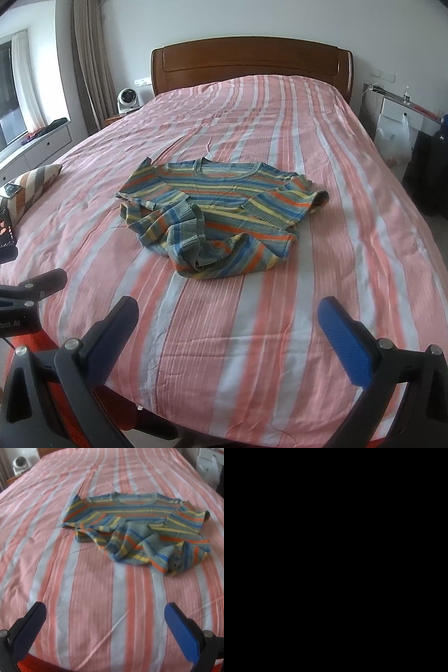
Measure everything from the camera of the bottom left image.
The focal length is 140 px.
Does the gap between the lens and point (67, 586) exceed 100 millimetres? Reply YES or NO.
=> YES
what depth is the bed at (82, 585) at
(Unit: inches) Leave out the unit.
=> 11.2
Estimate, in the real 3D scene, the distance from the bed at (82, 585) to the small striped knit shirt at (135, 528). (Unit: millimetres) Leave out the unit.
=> 177
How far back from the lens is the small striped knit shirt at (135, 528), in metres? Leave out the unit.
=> 0.327
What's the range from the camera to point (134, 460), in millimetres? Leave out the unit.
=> 911
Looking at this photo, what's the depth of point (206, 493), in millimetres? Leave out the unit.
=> 524
